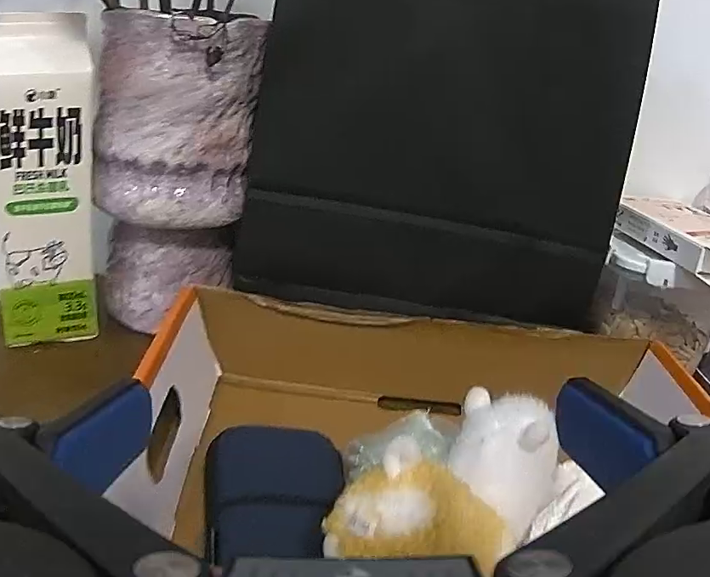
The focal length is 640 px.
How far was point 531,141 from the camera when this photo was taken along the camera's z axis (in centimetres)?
39.9

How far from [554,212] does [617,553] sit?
14.70 inches

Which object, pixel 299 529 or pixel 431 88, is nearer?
pixel 299 529

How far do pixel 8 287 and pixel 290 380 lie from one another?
21.0cm

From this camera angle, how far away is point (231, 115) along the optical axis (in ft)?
1.364

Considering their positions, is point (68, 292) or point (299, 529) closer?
point (299, 529)

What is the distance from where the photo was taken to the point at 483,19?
1.232 feet

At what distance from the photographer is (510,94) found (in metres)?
0.390

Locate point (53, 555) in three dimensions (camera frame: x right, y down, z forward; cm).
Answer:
(-3.3, 3.0, 6.0)

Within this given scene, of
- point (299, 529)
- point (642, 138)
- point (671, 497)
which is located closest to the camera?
point (671, 497)

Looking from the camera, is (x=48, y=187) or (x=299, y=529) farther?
(x=48, y=187)

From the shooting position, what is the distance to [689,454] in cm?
8.5

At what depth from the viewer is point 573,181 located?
404 millimetres

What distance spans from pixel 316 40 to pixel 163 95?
10.7 centimetres

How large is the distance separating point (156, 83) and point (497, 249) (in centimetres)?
25.4

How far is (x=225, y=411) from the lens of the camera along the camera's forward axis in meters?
0.401

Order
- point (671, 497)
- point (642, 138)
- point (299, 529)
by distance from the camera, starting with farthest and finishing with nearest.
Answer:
point (642, 138), point (299, 529), point (671, 497)

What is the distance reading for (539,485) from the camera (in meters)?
0.279

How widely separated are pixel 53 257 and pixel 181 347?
0.435ft

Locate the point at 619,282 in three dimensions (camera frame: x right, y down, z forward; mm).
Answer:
(192, -2, 435)

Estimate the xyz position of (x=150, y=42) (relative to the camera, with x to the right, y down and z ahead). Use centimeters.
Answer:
(-13.3, -15.7, 37.4)

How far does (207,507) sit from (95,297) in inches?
9.85

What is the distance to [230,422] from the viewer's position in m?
0.391
